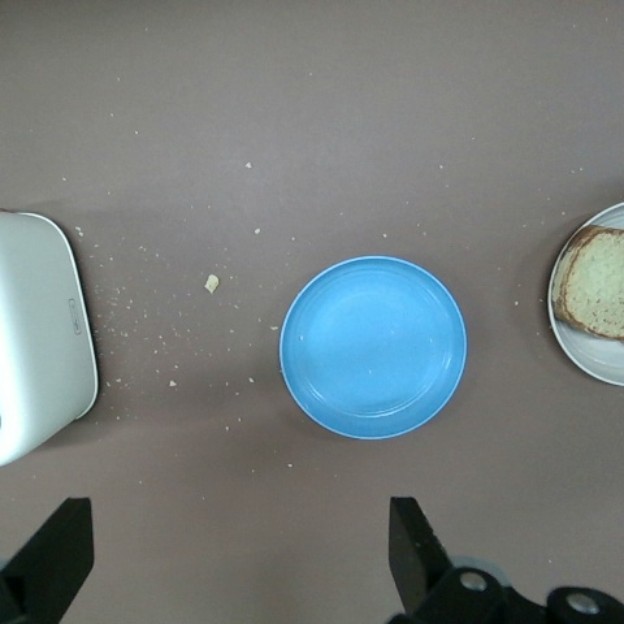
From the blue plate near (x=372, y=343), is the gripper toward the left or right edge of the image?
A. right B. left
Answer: B
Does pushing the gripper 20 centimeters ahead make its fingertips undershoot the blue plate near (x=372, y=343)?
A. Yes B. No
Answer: A
